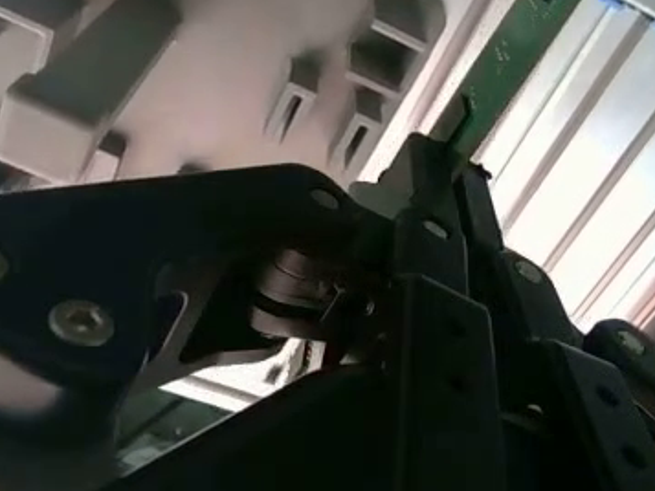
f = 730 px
Of the two, pixel column 178, row 87 and pixel column 356, row 486, which is closest to the camera?
Answer:
Pixel column 356, row 486
Of the two, pixel column 63, row 253 and pixel column 233, row 65, which is closest to the camera?
Answer:
Pixel column 63, row 253
Of the two, pixel column 180, row 233 and pixel column 96, row 381, which is closest to the camera?
Answer:
Pixel column 96, row 381
how far between pixel column 180, row 233 and pixel column 600, row 409
Answer:
2.3 inches
distance camera pixel column 600, row 409
Answer:
3.6 inches
How far apart are pixel column 63, row 253 and pixel column 233, row 65 in real space, point to point?
Answer:
11.8 inches
